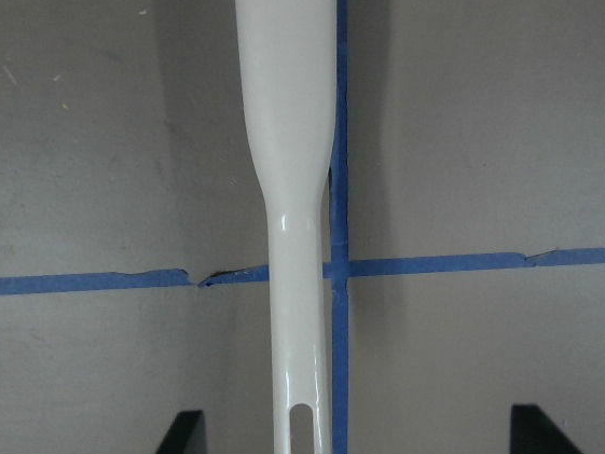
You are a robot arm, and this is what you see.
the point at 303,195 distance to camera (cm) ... 20.6
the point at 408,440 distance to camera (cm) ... 31.6
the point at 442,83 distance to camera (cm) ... 25.4
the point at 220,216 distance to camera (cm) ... 26.7
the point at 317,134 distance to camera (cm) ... 20.2
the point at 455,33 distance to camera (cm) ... 24.7
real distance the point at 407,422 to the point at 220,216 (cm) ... 17.6
